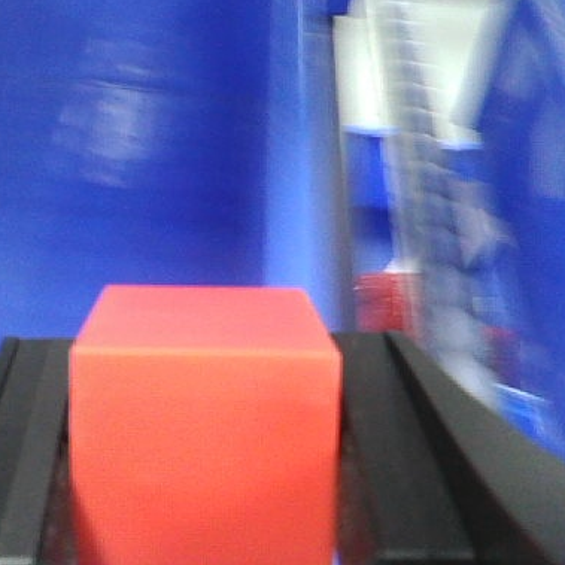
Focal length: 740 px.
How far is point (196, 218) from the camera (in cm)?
53.2
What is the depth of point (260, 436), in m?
0.091
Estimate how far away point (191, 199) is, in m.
0.547
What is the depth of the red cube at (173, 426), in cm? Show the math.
True size ≈ 3.3 cm
Edge pixels: (69, 426), (339, 426)
Apparent size = 339 - 69 = 270 px
Depth = focal length * true size / apparent size = 740 * 3.3 / 270 = 9.0 cm
